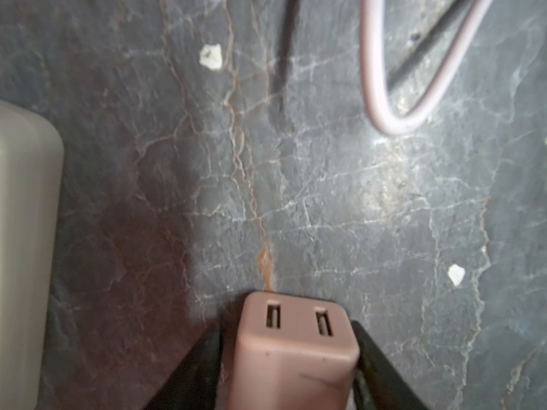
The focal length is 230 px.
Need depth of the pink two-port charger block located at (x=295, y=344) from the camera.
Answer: I'd estimate 3 in.
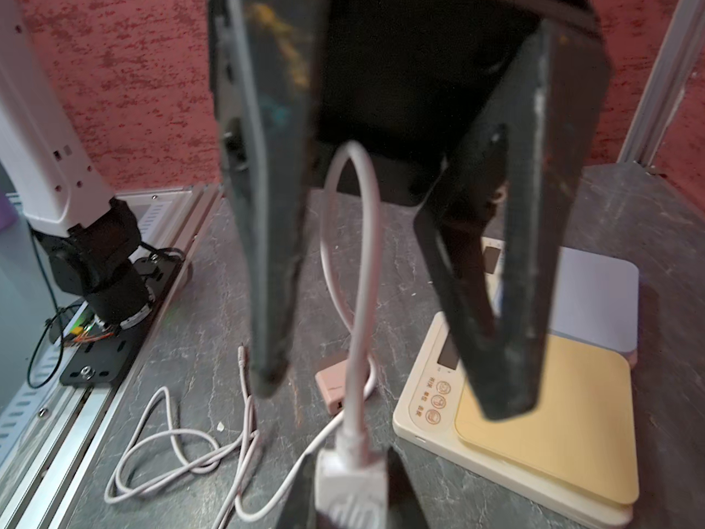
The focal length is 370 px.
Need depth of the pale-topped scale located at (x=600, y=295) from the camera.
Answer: I'd estimate 15 in.
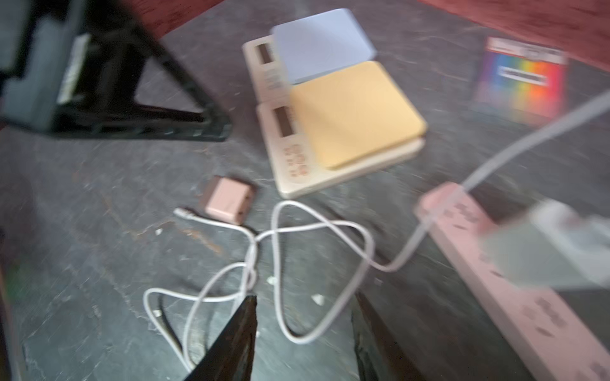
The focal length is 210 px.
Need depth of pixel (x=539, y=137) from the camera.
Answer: I'd estimate 10 in.
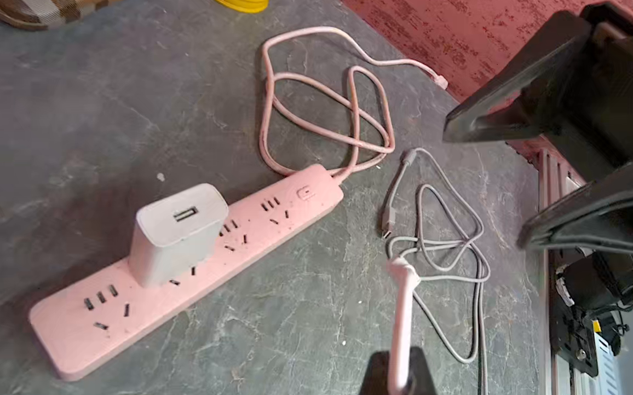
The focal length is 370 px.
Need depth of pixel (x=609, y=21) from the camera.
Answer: I'd estimate 6 in.
